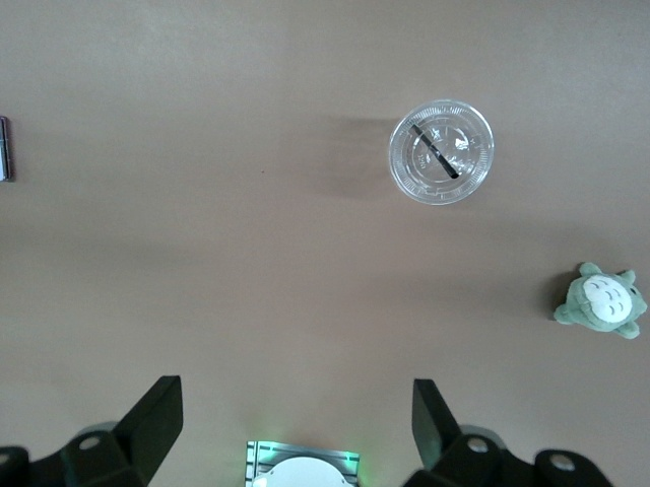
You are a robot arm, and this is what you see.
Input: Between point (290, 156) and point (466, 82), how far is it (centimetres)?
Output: 23.6 cm
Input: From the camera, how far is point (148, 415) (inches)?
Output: 4.8 in
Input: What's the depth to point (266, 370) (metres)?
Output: 0.628 m
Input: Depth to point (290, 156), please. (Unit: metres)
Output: 0.516 m
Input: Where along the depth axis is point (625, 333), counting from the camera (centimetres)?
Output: 50.8 cm
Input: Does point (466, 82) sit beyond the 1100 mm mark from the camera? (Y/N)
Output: N
